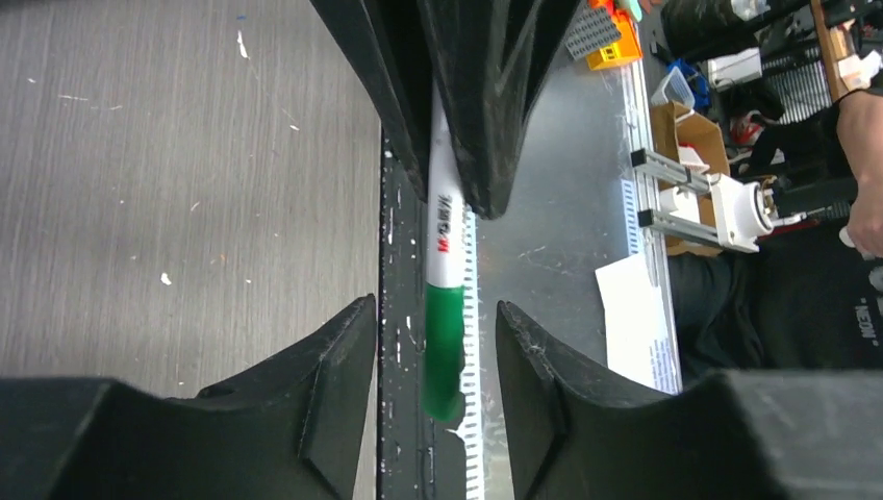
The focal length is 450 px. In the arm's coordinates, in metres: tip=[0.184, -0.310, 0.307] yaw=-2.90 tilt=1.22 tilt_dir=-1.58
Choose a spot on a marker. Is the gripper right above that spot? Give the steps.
Marker: pixel (446, 218)
Spot straight below the gripper: (245, 349)
Offset right in the picture ≈ -0.021 m, ignoring height (the point only appears right of the landing spot because of the viewpoint)
Offset up in the picture ≈ 0.016 m
Picture right, in the arm's axes = (cos(yaw), sin(yaw)) = (cos(-2.90), sin(-2.90)) = (-0.971, -0.239)
Picture up, in the arm's axes = (-sin(yaw), cos(yaw)) = (0.239, -0.971)
Move = offset right · picture right + offset up · picture up = -0.021 · (-0.971, -0.239) + 0.016 · (0.239, -0.971) = (0.024, -0.011) m
New position = tip + move = (0.184, -0.310) + (0.024, -0.011) = (0.208, -0.321) m
Length of the move = √(0.024² + (-0.011)²) = 0.026 m
Lined up (within 0.02 m)? 0.026 ≥ 0.02, so no
